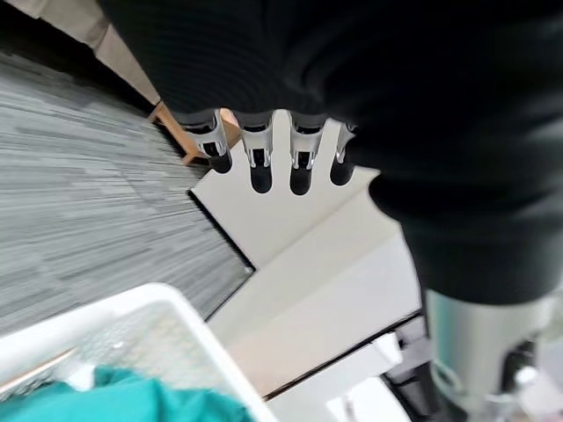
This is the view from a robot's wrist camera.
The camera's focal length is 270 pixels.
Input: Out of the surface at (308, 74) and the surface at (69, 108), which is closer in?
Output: the surface at (308, 74)
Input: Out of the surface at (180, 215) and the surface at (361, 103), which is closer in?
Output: the surface at (361, 103)
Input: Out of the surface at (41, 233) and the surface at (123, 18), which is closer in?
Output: the surface at (123, 18)
